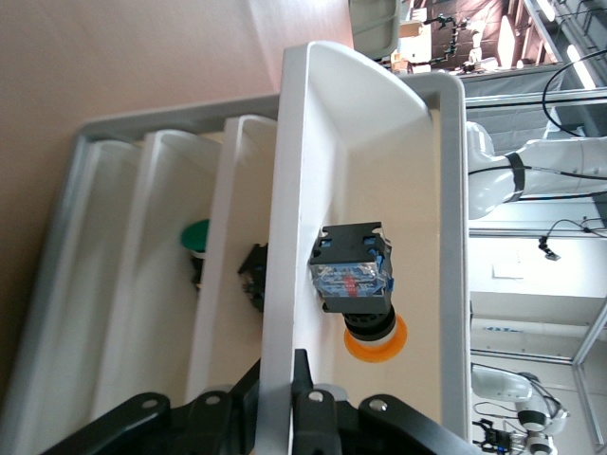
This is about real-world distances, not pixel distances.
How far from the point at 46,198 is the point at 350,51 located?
24.6 cm

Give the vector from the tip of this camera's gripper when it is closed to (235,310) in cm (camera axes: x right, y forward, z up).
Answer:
(-3.5, 7.1, 1.2)

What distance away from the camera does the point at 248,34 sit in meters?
0.58

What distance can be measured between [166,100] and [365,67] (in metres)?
0.28

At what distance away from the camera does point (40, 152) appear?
27.1 cm

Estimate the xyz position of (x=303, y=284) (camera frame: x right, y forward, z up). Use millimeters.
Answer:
(-1, 191, -27)

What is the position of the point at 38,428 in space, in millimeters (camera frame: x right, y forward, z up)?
(-184, 251, -136)

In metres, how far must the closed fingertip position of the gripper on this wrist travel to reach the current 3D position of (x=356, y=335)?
0.07

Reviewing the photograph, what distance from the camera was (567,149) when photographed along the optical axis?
0.68 meters

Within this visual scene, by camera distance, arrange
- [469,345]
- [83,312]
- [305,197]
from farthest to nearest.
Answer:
1. [83,312]
2. [305,197]
3. [469,345]

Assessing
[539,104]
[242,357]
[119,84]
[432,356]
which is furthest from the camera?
[539,104]

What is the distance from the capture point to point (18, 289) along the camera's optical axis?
0.26m

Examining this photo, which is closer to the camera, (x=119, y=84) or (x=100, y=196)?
(x=100, y=196)

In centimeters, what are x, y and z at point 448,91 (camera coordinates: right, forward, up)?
(7.7, 19.9, 7.7)

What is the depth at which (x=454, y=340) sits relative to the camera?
0.550ft

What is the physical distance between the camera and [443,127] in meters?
0.20

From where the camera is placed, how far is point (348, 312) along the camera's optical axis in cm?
21.7

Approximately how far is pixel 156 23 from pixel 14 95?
185mm

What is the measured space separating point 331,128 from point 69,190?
0.21 meters

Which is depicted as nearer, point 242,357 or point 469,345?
point 469,345

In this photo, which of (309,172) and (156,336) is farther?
(156,336)

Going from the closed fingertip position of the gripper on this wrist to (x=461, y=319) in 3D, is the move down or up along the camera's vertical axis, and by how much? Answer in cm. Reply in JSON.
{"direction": "up", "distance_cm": 2.1}

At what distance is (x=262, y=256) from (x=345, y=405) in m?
0.14

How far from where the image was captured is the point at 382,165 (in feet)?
0.83

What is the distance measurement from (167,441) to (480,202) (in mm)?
720

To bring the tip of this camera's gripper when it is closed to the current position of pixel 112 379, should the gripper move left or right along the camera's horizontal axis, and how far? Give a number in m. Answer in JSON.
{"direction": "left", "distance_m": 0.110}

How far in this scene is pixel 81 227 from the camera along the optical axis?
276mm
